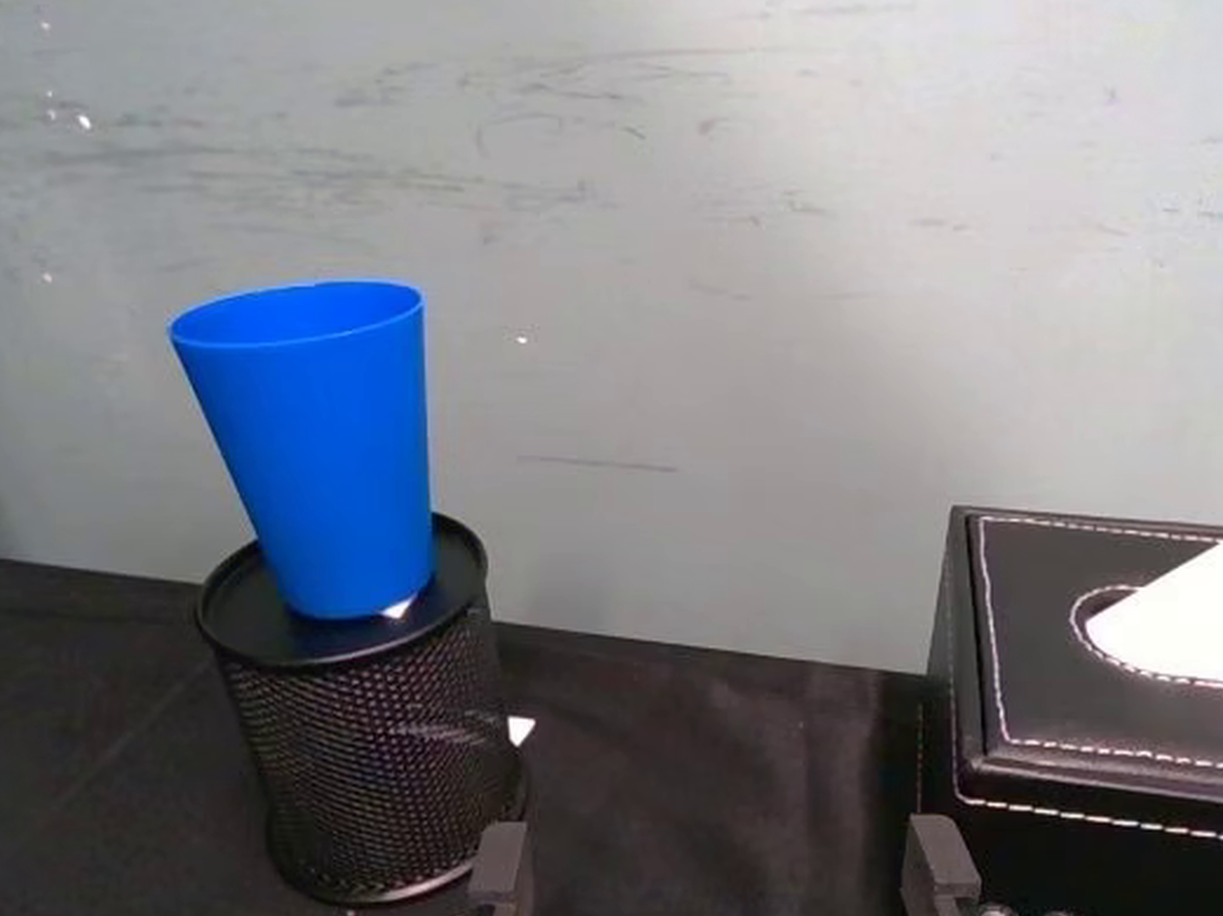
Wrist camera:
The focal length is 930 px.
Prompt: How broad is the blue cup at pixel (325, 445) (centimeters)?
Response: 5.1 cm

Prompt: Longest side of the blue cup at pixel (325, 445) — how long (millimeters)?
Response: 94 mm

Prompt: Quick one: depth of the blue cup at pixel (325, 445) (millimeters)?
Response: 224 mm

